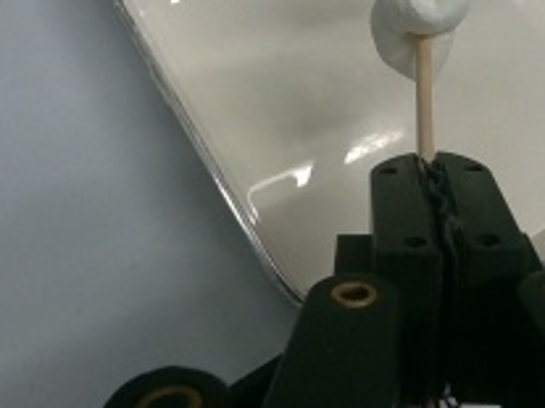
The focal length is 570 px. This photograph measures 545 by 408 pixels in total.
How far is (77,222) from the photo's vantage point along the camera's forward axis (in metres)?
0.131

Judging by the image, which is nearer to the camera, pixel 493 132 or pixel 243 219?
pixel 243 219

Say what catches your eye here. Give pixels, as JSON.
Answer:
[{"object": "thin wooden skewer", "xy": [425, 119]}]

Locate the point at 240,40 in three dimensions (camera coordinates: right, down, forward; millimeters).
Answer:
(-8, -44, 157)

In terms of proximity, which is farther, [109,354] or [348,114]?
[348,114]

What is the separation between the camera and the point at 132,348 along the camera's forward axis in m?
0.121

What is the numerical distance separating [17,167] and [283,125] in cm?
6.0

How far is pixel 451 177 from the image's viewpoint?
95mm

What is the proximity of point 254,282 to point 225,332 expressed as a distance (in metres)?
0.013

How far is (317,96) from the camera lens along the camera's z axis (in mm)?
152

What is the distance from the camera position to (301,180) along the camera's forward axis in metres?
0.140

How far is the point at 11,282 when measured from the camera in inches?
4.86

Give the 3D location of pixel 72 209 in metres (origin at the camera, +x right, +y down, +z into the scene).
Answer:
(-0.042, 0.001, 0.132)

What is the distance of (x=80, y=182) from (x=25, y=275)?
0.023m

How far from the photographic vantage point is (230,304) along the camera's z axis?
0.127 metres

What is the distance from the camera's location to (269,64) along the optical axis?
0.154 m

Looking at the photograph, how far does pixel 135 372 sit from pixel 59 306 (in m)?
0.020

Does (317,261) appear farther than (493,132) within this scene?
No
